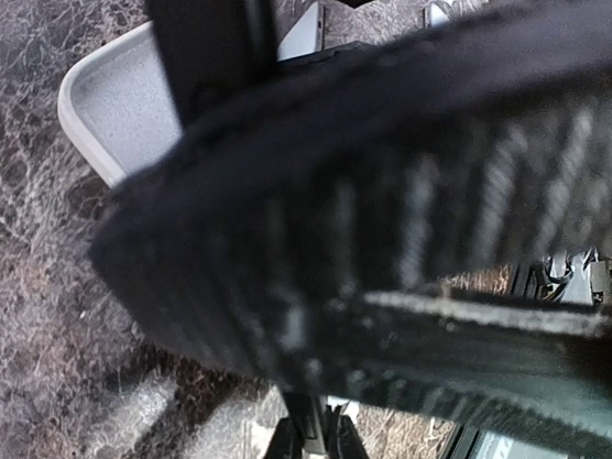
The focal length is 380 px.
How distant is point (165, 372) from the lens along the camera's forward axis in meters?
0.104

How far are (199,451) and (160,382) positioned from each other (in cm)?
2.8

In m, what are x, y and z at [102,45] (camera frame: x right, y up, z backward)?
(-0.065, 0.059, -0.100)

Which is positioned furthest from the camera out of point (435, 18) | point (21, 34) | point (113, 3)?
point (435, 18)

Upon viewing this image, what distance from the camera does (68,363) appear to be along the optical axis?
0.280 feet

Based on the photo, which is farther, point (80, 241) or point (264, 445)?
point (264, 445)

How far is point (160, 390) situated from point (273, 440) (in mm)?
45

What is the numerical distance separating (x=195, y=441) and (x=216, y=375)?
0.078 feet

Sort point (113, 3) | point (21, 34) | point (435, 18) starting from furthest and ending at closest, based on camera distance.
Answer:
point (435, 18) → point (113, 3) → point (21, 34)

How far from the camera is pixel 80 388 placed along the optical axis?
0.086 m

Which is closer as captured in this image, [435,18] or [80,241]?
[80,241]

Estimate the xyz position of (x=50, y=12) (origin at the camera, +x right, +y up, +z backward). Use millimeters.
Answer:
(-82, 69, -87)

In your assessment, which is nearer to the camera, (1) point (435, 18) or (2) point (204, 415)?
(2) point (204, 415)

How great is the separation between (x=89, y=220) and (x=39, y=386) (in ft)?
0.161

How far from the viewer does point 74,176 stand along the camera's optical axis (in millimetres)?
93

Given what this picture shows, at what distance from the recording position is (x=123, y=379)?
95 millimetres

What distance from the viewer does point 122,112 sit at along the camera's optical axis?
0.104m

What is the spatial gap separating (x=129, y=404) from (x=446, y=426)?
190 millimetres

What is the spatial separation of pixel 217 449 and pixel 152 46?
0.138 m

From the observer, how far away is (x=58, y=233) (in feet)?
0.291

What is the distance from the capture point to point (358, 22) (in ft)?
0.618

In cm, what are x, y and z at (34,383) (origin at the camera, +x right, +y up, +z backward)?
(-7.3, -4.1, -7.8)

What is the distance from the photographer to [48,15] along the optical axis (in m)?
0.087
